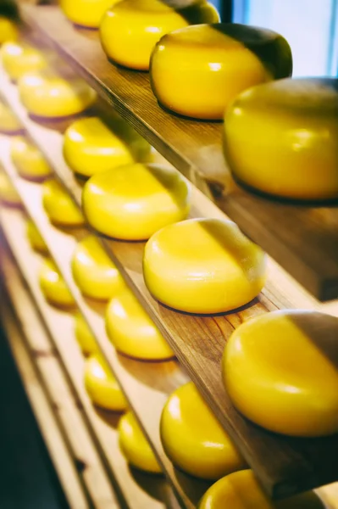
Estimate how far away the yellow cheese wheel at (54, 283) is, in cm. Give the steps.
Edge pixels: (44, 259), (71, 307)
Real size ≈ 19.8 cm
Size in the image = √((71 − 44)² + (307 − 259)²) = 55 px
Focal length ≈ 600 px
Depth = focal length × real size ÷ size in the image = 600 × 19.8 ÷ 55 = 216.0 cm
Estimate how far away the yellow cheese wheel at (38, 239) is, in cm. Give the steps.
Edge pixels: (28, 219), (45, 254)
Real size ≈ 16.3 cm
Size in the image = √((45 − 28)² + (254 − 219)²) = 39 px
Depth = focal length × real size ÷ size in the image = 600 × 16.3 ÷ 39 = 250.8 cm
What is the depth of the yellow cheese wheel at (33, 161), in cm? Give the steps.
Edge pixels: (15, 137), (40, 180)
Real size ≈ 18.6 cm
Size in the image = √((40 − 15)² + (180 − 137)²) = 50 px
Depth = focal length × real size ÷ size in the image = 600 × 18.6 ÷ 50 = 223.2 cm
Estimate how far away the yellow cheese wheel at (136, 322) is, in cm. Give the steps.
Edge pixels: (120, 293), (165, 360)
Real size ≈ 17.5 cm
Size in the image = √((165 − 120)² + (360 − 293)²) = 81 px
Depth = focal length × real size ÷ size in the image = 600 × 17.5 ÷ 81 = 129.6 cm
